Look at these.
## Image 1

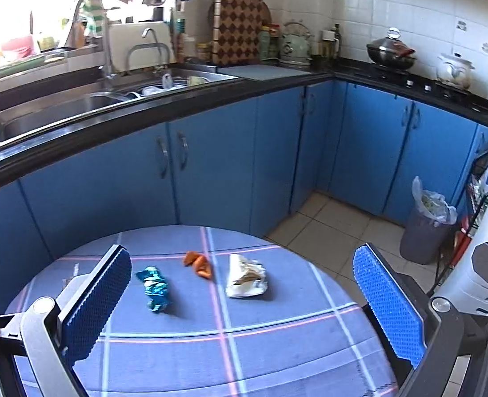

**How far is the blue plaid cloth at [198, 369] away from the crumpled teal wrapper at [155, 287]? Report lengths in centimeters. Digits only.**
13

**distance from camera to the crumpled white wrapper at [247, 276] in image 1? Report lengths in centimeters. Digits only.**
40

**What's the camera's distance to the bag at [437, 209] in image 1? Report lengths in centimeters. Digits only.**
109

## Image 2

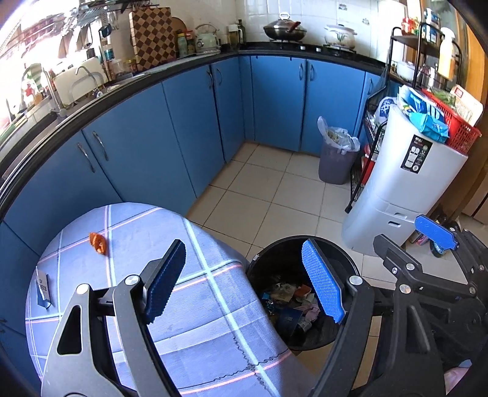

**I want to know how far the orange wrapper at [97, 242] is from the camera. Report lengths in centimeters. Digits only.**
26

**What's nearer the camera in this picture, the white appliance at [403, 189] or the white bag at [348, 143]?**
white appliance

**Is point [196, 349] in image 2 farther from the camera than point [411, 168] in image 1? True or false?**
false

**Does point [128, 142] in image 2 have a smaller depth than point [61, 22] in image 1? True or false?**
true

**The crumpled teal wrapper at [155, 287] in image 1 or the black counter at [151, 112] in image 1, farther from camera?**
black counter

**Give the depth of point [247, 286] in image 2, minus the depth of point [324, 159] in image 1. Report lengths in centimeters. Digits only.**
-135

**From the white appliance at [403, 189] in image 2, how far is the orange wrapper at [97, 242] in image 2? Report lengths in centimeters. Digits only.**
88

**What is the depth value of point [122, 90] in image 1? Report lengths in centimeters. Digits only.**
84

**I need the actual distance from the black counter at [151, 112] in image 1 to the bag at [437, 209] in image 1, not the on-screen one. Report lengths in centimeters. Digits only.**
127

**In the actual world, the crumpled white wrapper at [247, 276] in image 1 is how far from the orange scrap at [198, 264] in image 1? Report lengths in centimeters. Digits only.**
8

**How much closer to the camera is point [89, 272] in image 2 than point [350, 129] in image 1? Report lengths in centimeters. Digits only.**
115

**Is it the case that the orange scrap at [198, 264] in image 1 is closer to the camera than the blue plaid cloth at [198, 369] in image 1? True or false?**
false

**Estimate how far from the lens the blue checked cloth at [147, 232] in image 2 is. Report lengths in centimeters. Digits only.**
29

